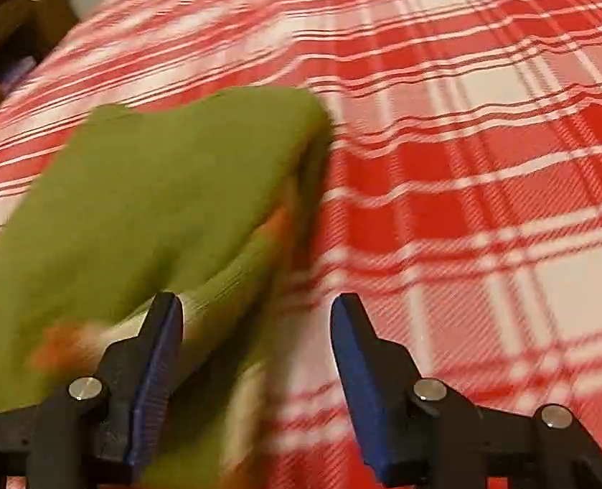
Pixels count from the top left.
what is the distance from camera to the spot at pixel [439, 362] minus the distance to the spot at pixel [346, 317] Answer: Approximately 5.7 cm.
what is the distance from camera to the spot at pixel [206, 16] minus the distance to the spot at pixel [516, 397] Answer: Approximately 39.2 cm.
what is the distance from camera to the spot at pixel [391, 92] minus the distance to the spot at pixel [329, 484] Answer: Approximately 14.6 cm.
How far back from the lens is the spot at pixel [285, 425]? Answer: Approximately 16.9 cm.
